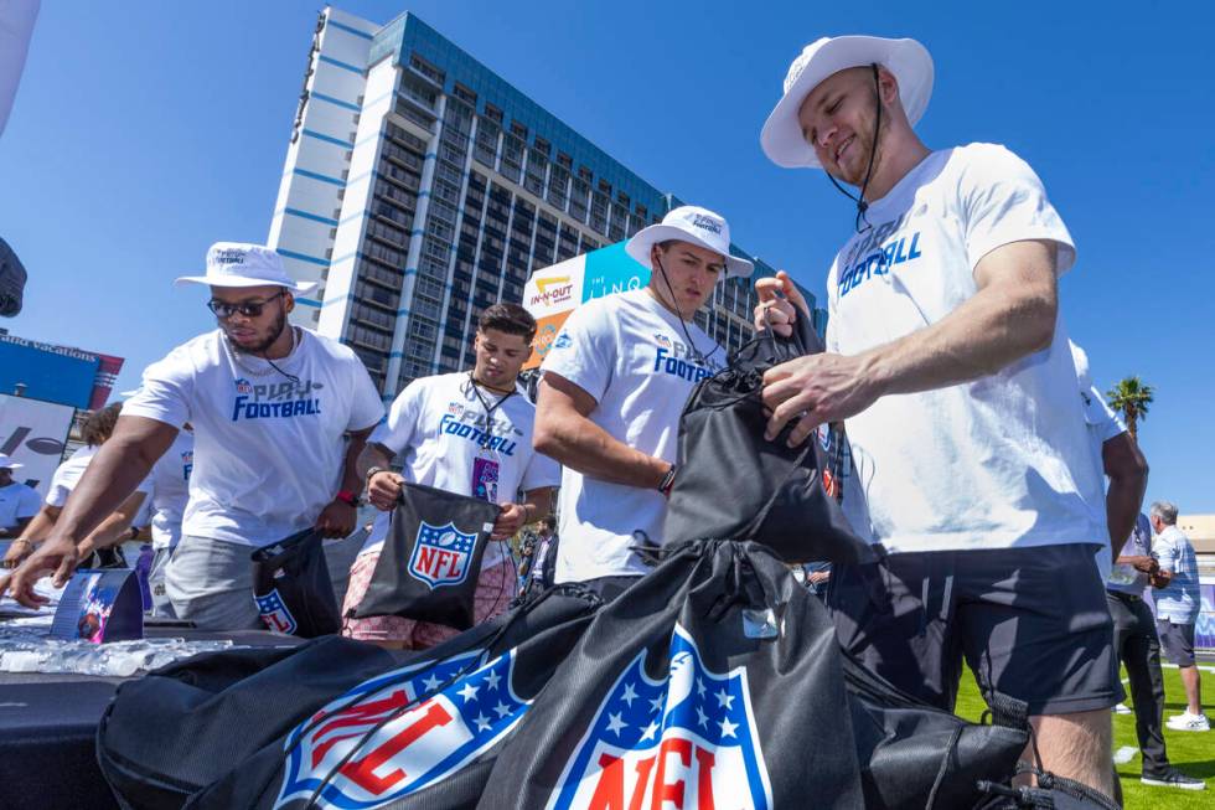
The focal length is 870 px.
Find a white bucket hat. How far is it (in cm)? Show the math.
Location: (831, 63)
Endpoints: (760, 133), (921, 45)
Apparent span = √((921 - 760)² + (133 - 45)²) = 183 px
Actual span ≈ 36.4 cm
Distance = focal length · actual span / apparent span = 870 · 36.4 / 183 = 173.0 cm
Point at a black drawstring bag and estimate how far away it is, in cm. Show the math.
Location: (756, 465)
Endpoints: (727, 366), (791, 562)
Apparent span = √((791 - 727)² + (562 - 366)²) = 206 px
Actual span ≈ 31.5 cm
Distance = focal length · actual span / apparent span = 870 · 31.5 / 206 = 133.0 cm
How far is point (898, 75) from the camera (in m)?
1.73
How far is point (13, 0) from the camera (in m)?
1.68
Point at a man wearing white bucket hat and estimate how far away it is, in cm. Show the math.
Location: (949, 402)
Endpoints: (856, 36), (1048, 768)
Apparent span = √((1048 - 856)² + (768 - 36)²) = 757 px
Actual span ≈ 125.1 cm
Distance = focal length · actual span / apparent span = 870 · 125.1 / 757 = 143.8 cm
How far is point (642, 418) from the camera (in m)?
2.14
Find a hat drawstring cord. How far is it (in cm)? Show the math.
Location: (869, 170)
Endpoints: (857, 232), (877, 63)
Apparent span = √((877 - 857)² + (232 - 63)²) = 170 px
Actual span ≈ 34.2 cm
Distance = focal length · actual span / apparent span = 870 · 34.2 / 170 = 175.0 cm
